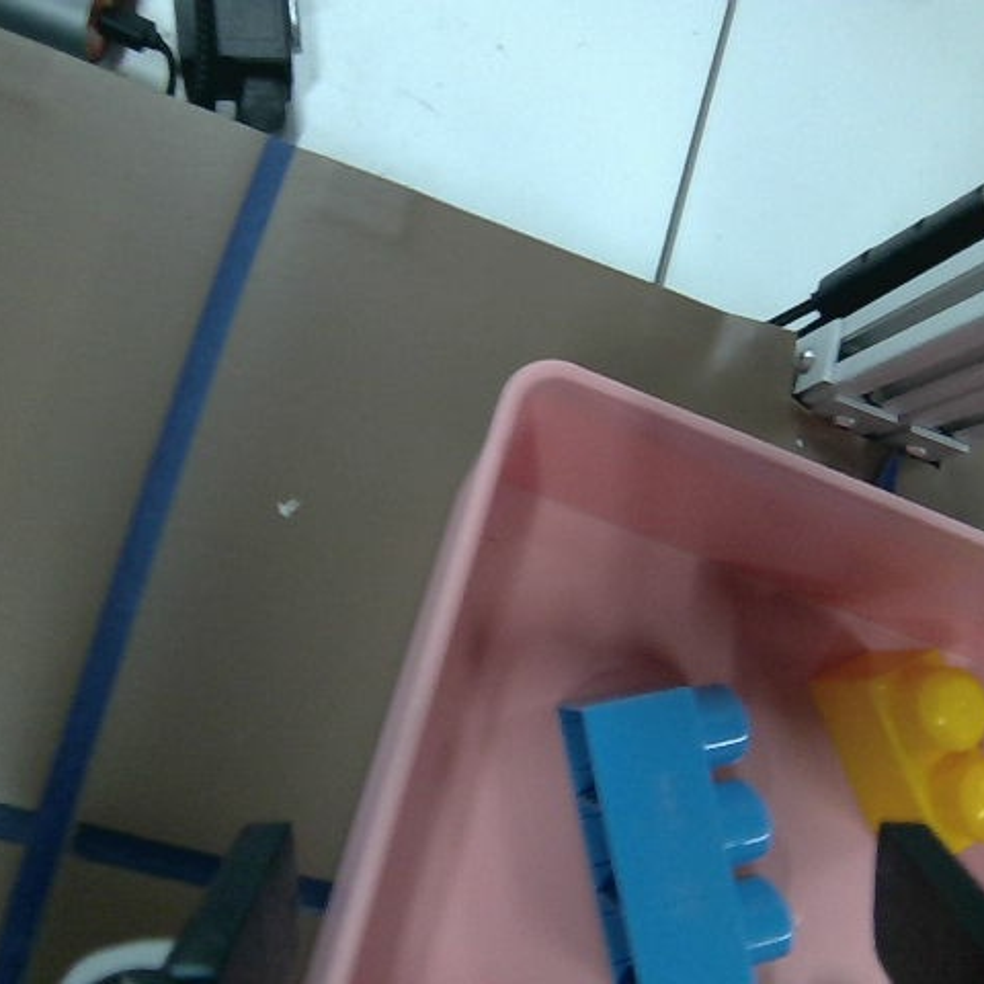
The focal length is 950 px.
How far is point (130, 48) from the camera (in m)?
0.382
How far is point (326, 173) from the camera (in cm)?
33.9
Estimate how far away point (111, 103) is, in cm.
32.5
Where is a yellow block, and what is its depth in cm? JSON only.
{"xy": [907, 716], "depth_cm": 31.3}
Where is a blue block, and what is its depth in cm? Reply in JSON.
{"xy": [669, 829], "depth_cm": 29.6}
